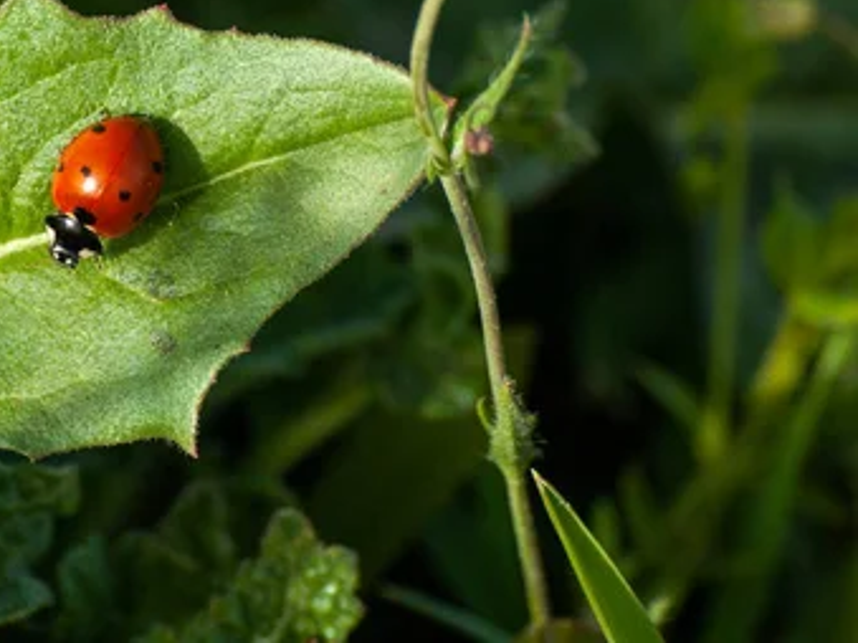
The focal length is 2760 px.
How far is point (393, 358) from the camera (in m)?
0.163
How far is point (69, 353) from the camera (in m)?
0.139
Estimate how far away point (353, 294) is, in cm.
16.4
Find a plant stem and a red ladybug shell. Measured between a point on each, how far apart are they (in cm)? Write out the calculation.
Plant stem: pixel (502, 406), depth: about 13.8 cm
Red ladybug shell: pixel (110, 175), depth: about 13.3 cm
Gap in the image plane: about 2.3 cm
Depth gap = 13.8 - 13.3 = 0.5 cm
Straight-line distance = sqrt(gap in the image plane^2 + depth gap^2) = sqrt(2.3^2 + 0.5^2) = 2.4 cm
